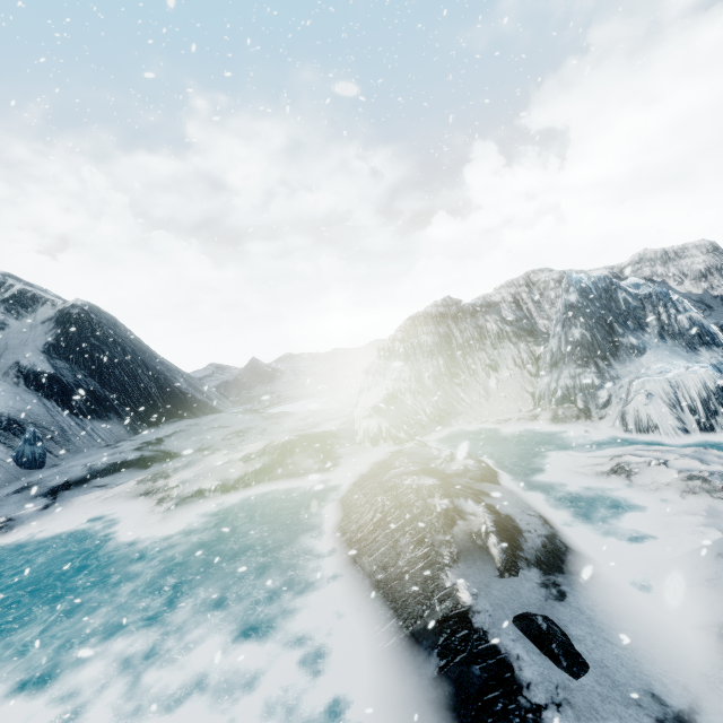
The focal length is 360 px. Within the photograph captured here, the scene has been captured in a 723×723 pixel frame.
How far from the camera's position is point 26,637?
21.5 ft

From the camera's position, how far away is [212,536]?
896 cm

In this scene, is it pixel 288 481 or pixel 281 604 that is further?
pixel 288 481

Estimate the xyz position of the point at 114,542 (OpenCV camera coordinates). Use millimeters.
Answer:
(-6465, 4749, 9469)

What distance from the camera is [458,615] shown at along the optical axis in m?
4.66

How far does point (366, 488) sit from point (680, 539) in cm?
568

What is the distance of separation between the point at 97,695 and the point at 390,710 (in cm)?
420

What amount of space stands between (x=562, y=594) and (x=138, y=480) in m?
14.4

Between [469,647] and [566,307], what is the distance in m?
15.0

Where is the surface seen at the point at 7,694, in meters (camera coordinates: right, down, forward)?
(-5.23, 4.91, 5.34)

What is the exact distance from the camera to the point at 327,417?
20188 millimetres

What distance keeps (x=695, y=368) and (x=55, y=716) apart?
15.2 m

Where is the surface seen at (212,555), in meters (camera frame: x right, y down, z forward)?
(-3.34, 4.36, 8.13)

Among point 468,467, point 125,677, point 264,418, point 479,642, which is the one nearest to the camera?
point 479,642

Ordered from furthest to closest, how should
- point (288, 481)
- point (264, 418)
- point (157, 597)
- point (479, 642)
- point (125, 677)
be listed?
1. point (264, 418)
2. point (288, 481)
3. point (157, 597)
4. point (125, 677)
5. point (479, 642)

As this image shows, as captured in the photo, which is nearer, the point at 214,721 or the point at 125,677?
the point at 214,721

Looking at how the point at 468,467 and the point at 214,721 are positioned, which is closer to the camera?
the point at 214,721

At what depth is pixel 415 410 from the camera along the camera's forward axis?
1459 cm

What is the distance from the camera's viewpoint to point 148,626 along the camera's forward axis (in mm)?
6207

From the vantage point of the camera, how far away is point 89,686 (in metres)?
5.20

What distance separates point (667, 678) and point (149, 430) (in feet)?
87.5

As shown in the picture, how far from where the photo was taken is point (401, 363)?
1681 cm

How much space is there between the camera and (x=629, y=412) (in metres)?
10.3
